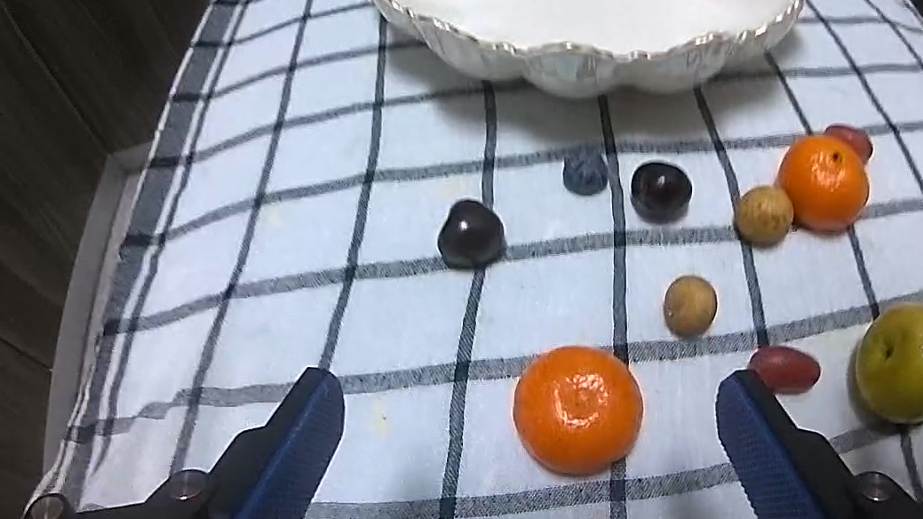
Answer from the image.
In the wrist camera image, does the orange at <576, 401> need to be moved right or left to be at the apple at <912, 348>? Answer: right
From this view, does the orange at <576, 401> appear wider than 2 centimeters? Write 1 for yes and 0 for no. Answer: 1
